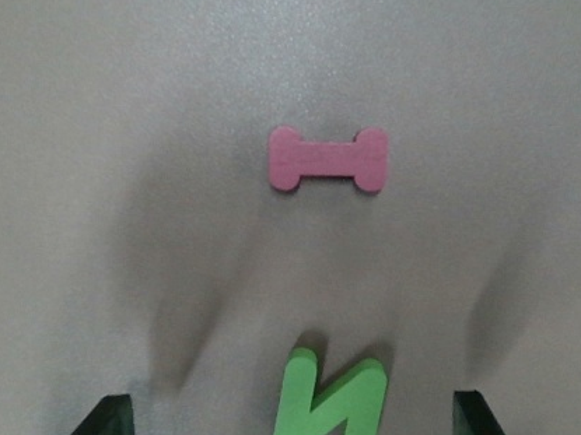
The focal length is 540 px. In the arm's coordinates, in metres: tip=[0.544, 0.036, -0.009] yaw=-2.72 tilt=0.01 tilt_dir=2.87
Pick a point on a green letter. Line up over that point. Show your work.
Green letter: at (328, 409)
Where the gripper would land: (294, 400)
Gap right in the image ≈ 0.010 m
Gap up in the image ≈ 0.000 m
Image right, in the arm's axes = (cos(yaw), sin(yaw)) = (cos(-2.72), sin(-2.72)) = (-0.912, -0.409)
Image up, in the arm's axes = (-sin(yaw), cos(yaw)) = (0.409, -0.912)
Move = gap right × image right + gap up × image up = 0.010 × (-0.912, -0.409) + 0.000 × (0.409, -0.912) = (-0.009, -0.004) m
New position = tip + move = (0.544, 0.036) + (-0.009, -0.004) = (0.535, 0.032) m
Distance to move = √((-0.009)² + (-0.004)²) = 0.010 m
Lined up before moving (within 0.02 m)? 0.010 < 0.02, so yes
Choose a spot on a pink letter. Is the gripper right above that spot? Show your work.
Pink letter: at (328, 160)
Where the gripper would land: (294, 400)
Gap right in the image ≈ 0.011 m
Gap up in the image ≈ 0.073 m
Image right, in the arm's axes = (cos(yaw), sin(yaw)) = (cos(-2.72), sin(-2.72)) = (-0.912, -0.409)
Image up, in the arm's axes = (-sin(yaw), cos(yaw)) = (0.409, -0.912)
Move = gap right × image right + gap up × image up = 0.011 × (-0.912, -0.409) + 0.073 × (0.409, -0.912) = (0.020, -0.071) m
New position = tip + move = (0.544, 0.036) + (0.020, -0.071) = (0.564, -0.035) m
Distance to move = √(0.020² + (-0.071)²) = 0.074 m
Lined up (within 0.02 m)? 0.074 ≥ 0.02, so no
